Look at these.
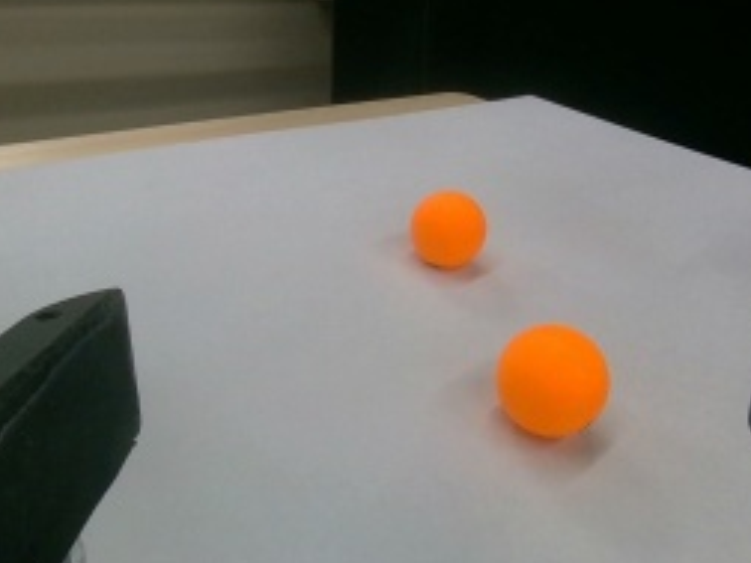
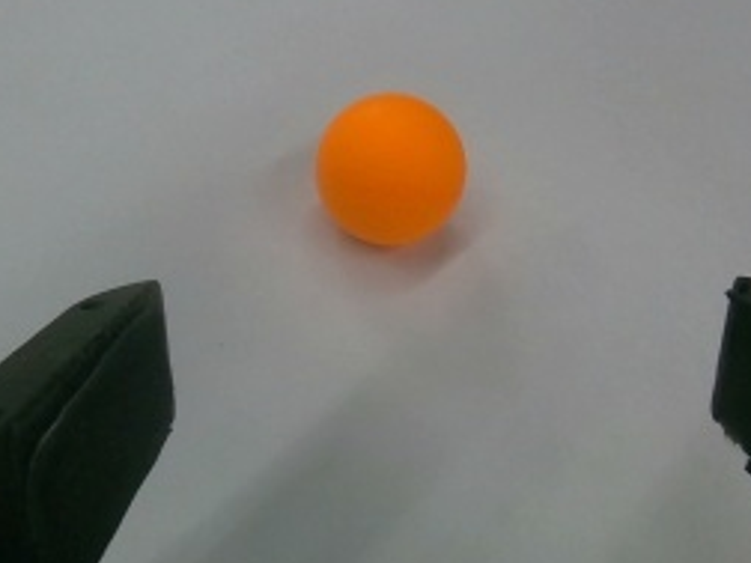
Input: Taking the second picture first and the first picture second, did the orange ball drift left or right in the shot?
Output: right
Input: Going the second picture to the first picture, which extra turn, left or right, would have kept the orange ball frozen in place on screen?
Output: right
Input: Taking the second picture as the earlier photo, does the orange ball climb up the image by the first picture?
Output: no
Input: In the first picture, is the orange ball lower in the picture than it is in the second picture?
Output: yes
